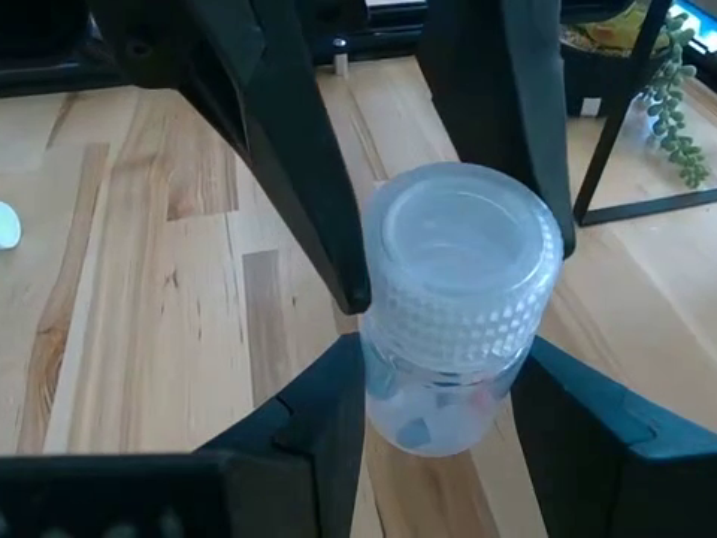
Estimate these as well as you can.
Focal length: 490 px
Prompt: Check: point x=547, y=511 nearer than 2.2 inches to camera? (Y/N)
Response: N

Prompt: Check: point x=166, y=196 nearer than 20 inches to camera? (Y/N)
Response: Y

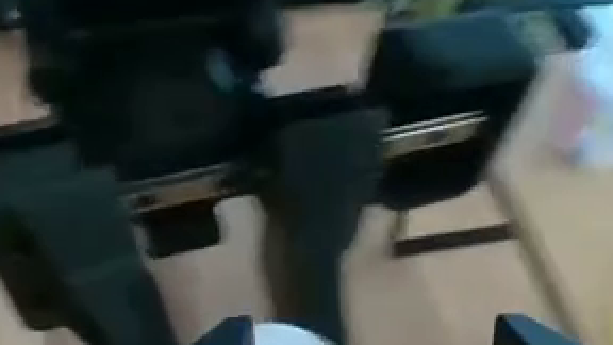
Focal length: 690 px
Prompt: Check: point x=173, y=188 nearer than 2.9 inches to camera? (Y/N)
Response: N

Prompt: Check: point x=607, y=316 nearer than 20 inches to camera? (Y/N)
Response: Y

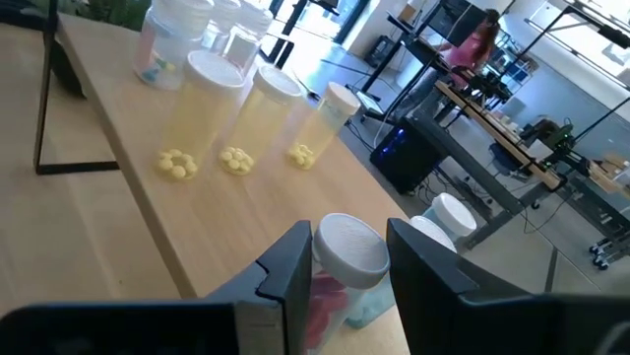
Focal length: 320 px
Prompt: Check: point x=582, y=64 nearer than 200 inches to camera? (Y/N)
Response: Y

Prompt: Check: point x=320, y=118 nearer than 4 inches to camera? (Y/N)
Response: N

